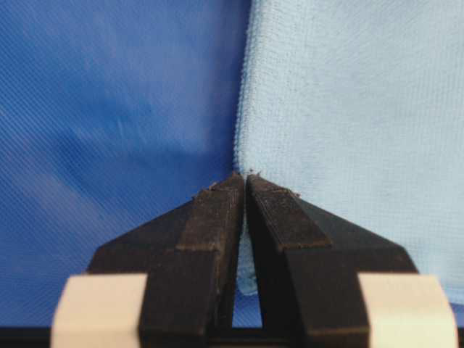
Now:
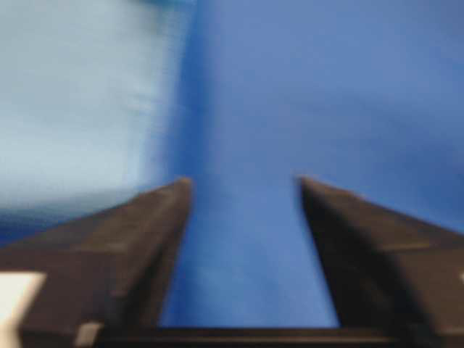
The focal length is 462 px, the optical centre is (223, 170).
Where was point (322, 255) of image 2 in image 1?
on the gripper
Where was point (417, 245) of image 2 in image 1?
on the gripper
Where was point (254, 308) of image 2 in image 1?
out of view
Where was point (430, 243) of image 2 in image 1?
on the gripper
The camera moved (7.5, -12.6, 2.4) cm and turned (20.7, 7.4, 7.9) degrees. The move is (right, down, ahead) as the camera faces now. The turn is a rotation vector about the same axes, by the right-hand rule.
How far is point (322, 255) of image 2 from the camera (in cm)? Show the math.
Same point in image 1: it moves with the camera, so can't triangulate
Depth ≈ 13.6 cm
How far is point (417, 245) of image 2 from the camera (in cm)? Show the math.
Same point in image 1: it moves with the camera, so can't triangulate
Depth ≈ 8.7 cm
